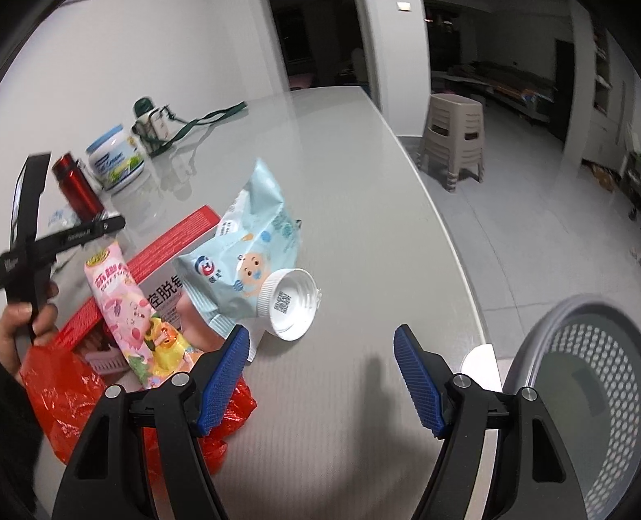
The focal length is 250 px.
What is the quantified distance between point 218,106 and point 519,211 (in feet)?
6.974

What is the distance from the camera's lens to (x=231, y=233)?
0.426 ft

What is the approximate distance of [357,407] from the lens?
0.367ft

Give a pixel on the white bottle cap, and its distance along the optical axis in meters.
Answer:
[288,303], 0.136 meters

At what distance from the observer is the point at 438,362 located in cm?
8.1

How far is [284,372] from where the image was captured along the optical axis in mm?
132

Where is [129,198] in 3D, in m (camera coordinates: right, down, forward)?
(-0.402, -0.136, 0.402)

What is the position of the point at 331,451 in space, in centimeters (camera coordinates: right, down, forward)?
(0.6, 9.5, 9.7)

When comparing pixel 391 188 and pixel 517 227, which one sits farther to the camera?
pixel 517 227

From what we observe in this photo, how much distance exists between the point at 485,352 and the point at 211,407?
142mm

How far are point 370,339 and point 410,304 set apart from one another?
34 millimetres

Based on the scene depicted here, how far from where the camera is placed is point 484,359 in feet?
0.371

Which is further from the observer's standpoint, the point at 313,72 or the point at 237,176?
the point at 313,72

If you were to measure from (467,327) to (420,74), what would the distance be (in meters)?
2.166

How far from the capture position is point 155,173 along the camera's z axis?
0.458 metres

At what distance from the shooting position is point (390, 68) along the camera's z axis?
1.487 metres

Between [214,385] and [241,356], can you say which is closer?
[214,385]

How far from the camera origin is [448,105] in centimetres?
110.0
